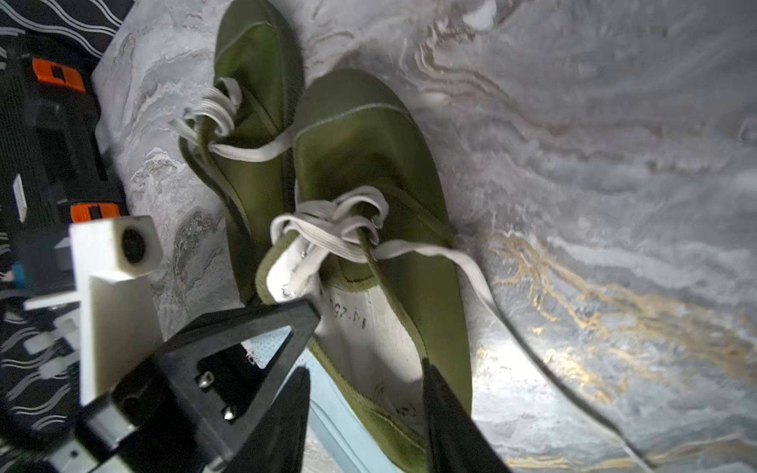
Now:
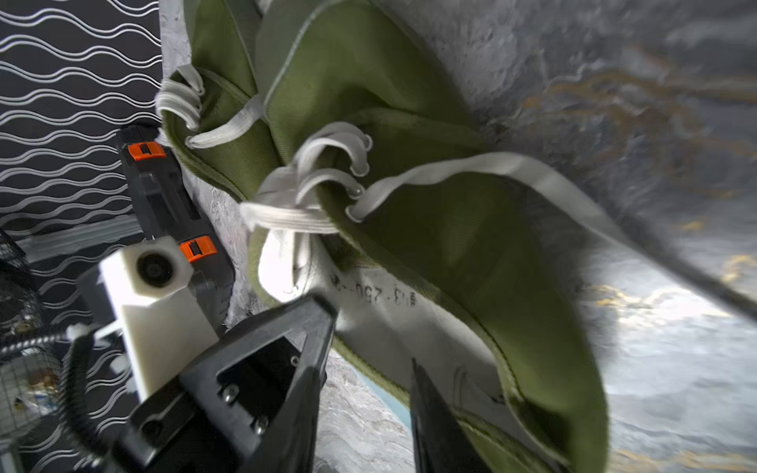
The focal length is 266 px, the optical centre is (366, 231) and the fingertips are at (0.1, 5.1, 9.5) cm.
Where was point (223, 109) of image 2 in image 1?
[250, 128]
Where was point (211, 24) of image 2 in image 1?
[258, 49]
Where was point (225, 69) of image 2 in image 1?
[261, 95]
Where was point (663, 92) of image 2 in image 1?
[540, 261]
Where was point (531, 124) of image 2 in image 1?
[479, 247]
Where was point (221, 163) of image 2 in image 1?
[232, 172]
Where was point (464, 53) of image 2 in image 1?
[454, 189]
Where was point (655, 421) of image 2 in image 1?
[498, 438]
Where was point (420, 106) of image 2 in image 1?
[425, 201]
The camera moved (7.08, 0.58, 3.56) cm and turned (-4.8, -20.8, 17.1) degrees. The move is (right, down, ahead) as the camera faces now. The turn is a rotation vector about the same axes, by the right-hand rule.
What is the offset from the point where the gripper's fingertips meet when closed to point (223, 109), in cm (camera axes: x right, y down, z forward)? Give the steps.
Same point in image 1: (250, 128)
Lens distortion: small
Without the rotation = (250, 128) rotated by (4.8, 20.8, -17.1) degrees = (324, 136)
Disparity in x = 324 - 223 = 101 px
Pixels from centre = 324 - 366 = -42 px
Depth = (focal length × move right - pixels from centre × move ahead) / disparity = (266 × 7.08 - (-42) × 3.56) / 101 = (1883.28 - (-149.52)) / 101 = 2032.8 / 101 = 20.1 cm
Right of the camera ≈ -10.8 cm
Down from the camera ≈ -8.6 cm
Offset = (right, down, depth) - fingertips = (-10.8, -8.6, 20.1) - (0.1, 5.1, 9.5) = (-10.9, -13.7, 10.6) cm
Is that point where the fingertips would close? no
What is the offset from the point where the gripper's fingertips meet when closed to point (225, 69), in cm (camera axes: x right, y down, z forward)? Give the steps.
Same point in image 1: (261, 95)
Lens distortion: small
Without the rotation = (261, 95) rotated by (4.8, 20.8, -17.1) degrees = (324, 102)
Disparity in x = 324 - 225 = 99 px
Pixels from centre = 324 - 366 = -42 px
Depth = (focal length × move right - pixels from centre × move ahead) / disparity = (266 × 7.08 - (-42) × 3.56) / 99 = (1883.28 - (-149.52)) / 99 = 2032.8 / 99 = 20.5 cm
Right of the camera ≈ -10.9 cm
Down from the camera ≈ -11.7 cm
Offset = (right, down, depth) - fingertips = (-10.9, -11.7, 20.5) - (0.1, 5.1, 9.5) = (-11.0, -16.8, 11.0) cm
Is that point where the fingertips would close? no
